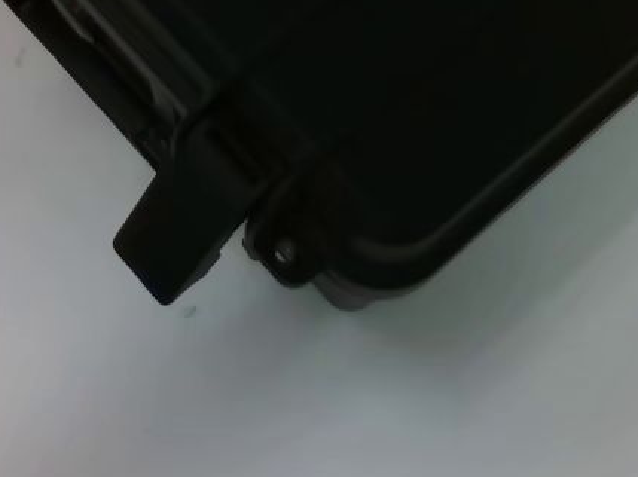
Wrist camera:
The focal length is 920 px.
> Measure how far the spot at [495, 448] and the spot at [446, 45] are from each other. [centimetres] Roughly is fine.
Around 16 cm
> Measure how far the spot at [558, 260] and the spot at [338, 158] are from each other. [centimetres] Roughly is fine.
Around 15 cm
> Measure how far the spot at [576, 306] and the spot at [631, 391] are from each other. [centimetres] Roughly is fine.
Around 3 cm
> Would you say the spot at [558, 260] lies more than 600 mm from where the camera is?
No
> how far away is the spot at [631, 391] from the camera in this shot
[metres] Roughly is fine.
Around 0.34 m
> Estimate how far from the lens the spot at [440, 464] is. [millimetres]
Around 330 mm
